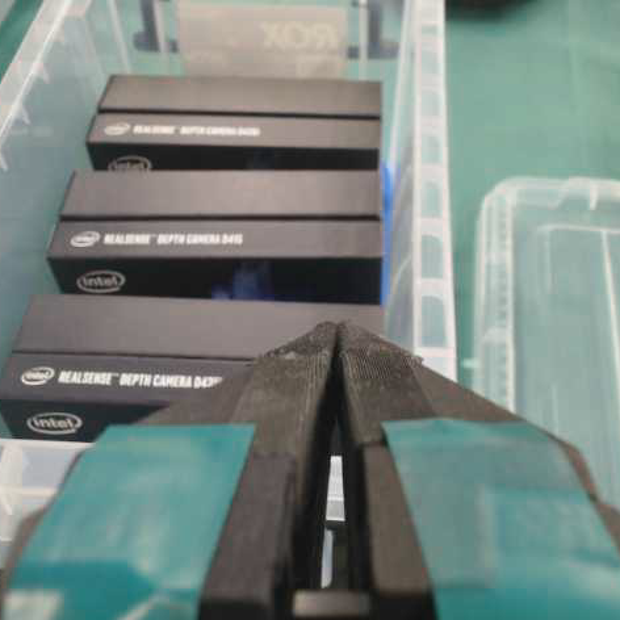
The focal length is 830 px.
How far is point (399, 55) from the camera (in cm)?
46.2
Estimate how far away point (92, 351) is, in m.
0.320
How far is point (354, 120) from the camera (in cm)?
41.6
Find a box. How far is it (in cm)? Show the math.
Pixel: (275, 235)
Opposite edges: (53, 237), (381, 237)
Apparent span = 381 − 53 = 328 px
Physical span ≈ 14.3 cm
Depth = focal length × physical span ÷ apparent span = 830 × 14.3 ÷ 328 = 36.2 cm
